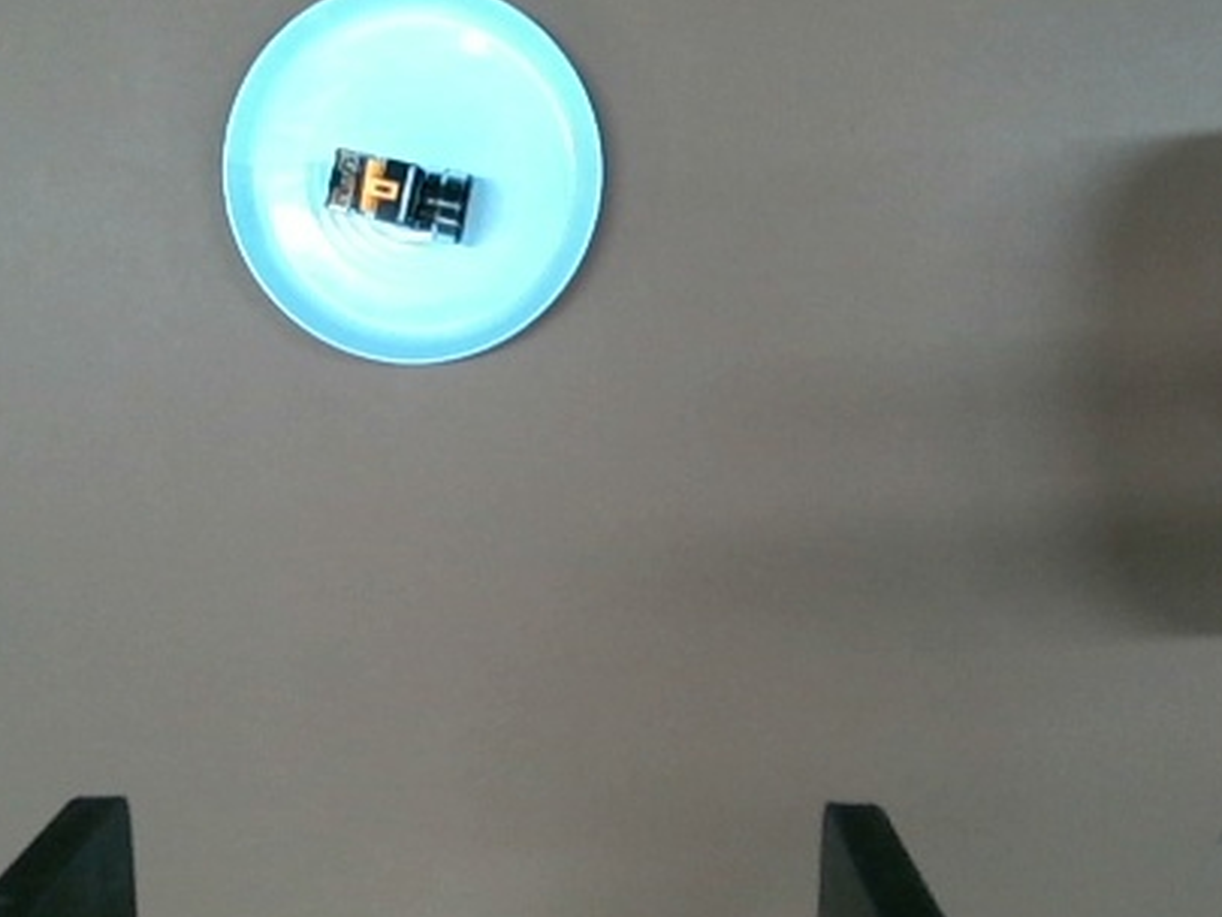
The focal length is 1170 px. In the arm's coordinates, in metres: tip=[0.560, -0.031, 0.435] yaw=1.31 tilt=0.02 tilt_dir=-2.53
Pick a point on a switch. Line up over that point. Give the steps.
Switch: at (405, 194)
Spot straight below the gripper: (543, 481)
Offset right in the image ≈ -0.061 m
Offset up in the image ≈ 0.142 m
Image right, in the arm's axes = (cos(yaw), sin(yaw)) = (cos(1.31), sin(1.31)) = (0.258, 0.966)
Image up, in the arm's axes = (-sin(yaw), cos(yaw)) = (-0.966, 0.258)
Move = offset right · image right + offset up · image up = -0.061 · (0.258, 0.966) + 0.142 · (-0.966, 0.258) = (-0.153, -0.022) m
Goal = tip + move = (0.560, -0.031) + (-0.153, -0.022) = (0.407, -0.053) m
Length of the move = √((-0.153)² + (-0.022)²) = 0.155 m
Lined up before moving (within 0.02 m)? 0.155 ≥ 0.02, so no
